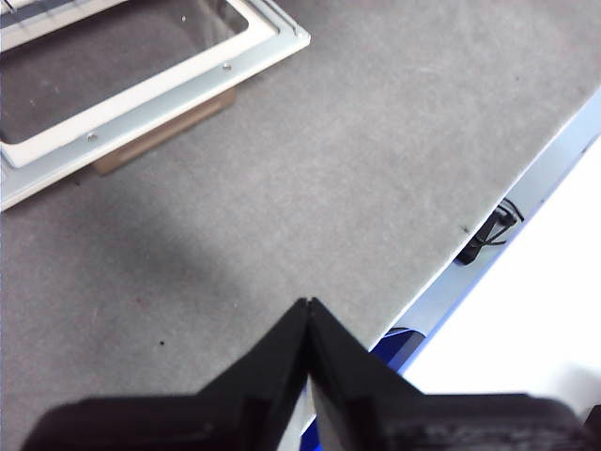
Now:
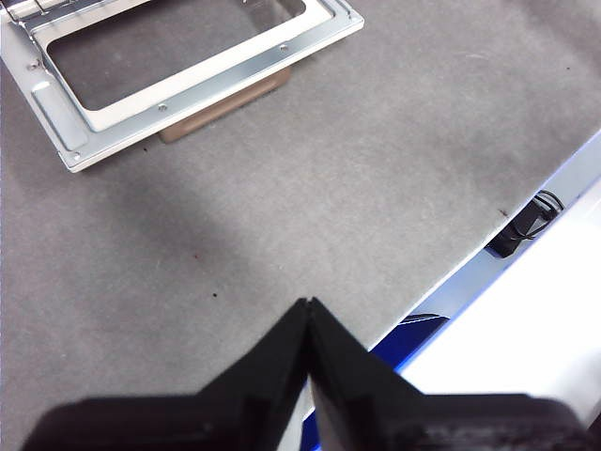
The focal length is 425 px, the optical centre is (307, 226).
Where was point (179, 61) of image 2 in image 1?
[114, 85]
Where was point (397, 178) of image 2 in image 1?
[355, 199]
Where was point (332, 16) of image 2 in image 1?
[277, 33]
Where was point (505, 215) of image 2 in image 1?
[467, 231]
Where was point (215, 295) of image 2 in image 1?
[162, 343]
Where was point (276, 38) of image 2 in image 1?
[219, 57]
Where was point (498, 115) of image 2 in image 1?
[452, 129]
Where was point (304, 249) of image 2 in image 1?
[261, 283]
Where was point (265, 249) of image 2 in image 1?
[217, 286]
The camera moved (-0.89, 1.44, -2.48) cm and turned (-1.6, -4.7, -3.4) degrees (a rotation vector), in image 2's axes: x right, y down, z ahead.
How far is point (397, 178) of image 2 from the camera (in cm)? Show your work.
Match in image 1: (355, 199)
Lens distortion: small
Without the rotation = (355, 199) rotated by (1.6, 4.7, 3.4) degrees = (393, 191)
Disparity in y = 191 - 178 = 13 px
Pixels from centre = 191 - 226 = -35 px
Depth = (focal length * move down - pixels from centre * move ahead) / disparity = (425 * 1.44 - (-35) * (-2.48)) / 13 = (612 - 86.8) / 13 = 525.2 / 13 = 40.4 cm
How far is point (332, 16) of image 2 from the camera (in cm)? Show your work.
Match in image 1: (277, 33)
Lens distortion: small
Without the rotation = (277, 33) rotated by (1.6, 4.7, 3.4) degrees = (324, 18)
Disparity in x = 324 - 332 = -8 px, too small to triangulate
Depth by eye: about 39.7 cm
